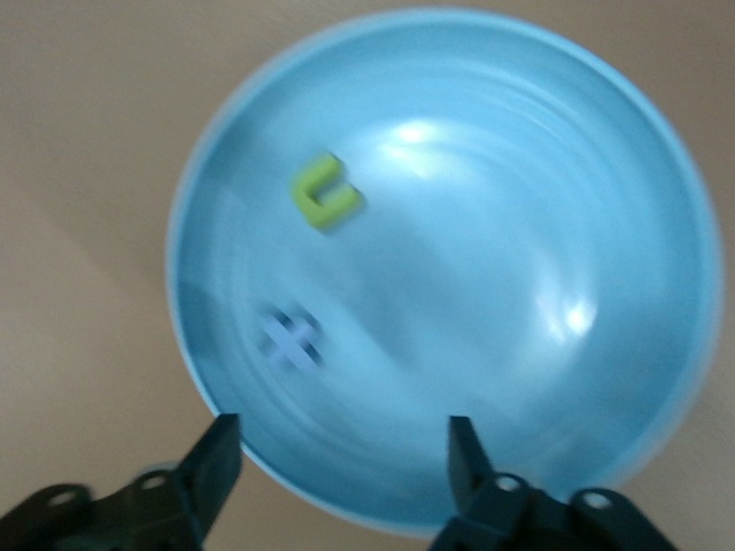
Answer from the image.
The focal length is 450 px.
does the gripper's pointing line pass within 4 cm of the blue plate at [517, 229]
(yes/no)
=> No
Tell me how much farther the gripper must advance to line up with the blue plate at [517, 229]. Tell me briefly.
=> About 1.6 cm along the axis.
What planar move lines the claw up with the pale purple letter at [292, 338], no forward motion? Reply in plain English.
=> Needs 2.4 cm left and 3.4 cm up to point at the pale purple letter at [292, 338].
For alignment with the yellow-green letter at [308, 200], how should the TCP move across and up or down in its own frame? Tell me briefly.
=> Go 1.5 cm left and 9.3 cm up.
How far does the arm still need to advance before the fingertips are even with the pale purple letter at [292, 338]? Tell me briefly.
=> Around 3.5 cm to go.
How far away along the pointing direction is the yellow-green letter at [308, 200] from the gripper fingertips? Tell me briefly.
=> Estimated 2.1 cm.
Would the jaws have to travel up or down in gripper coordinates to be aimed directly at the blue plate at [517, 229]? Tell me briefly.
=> The gripper should go up.
